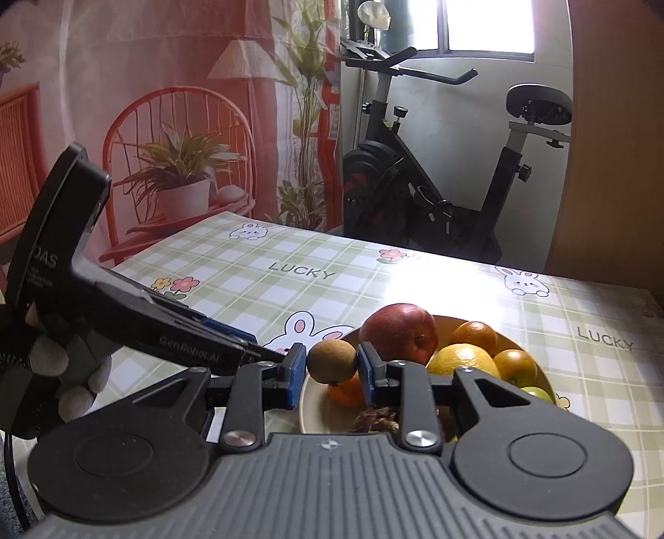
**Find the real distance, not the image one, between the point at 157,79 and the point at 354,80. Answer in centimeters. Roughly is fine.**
111 cm

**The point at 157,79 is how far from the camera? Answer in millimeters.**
Approximately 534 mm.

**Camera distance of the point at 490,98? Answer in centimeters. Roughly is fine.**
Depth: 96 cm.

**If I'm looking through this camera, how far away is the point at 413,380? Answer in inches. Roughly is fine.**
About 3 in from the camera.

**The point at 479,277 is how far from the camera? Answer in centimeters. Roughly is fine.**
Looks like 39 cm.

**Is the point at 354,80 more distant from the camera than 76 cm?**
Yes

